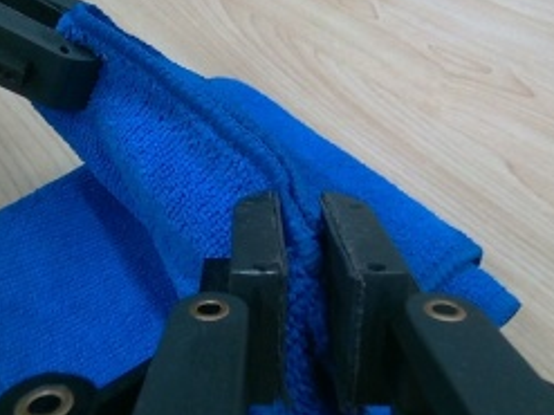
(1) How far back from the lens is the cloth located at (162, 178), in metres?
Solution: 0.113
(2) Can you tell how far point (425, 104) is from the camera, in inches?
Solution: 9.5
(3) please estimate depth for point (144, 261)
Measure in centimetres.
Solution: 17.2
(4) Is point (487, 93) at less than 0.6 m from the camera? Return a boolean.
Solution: True
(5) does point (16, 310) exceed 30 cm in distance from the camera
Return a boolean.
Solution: False
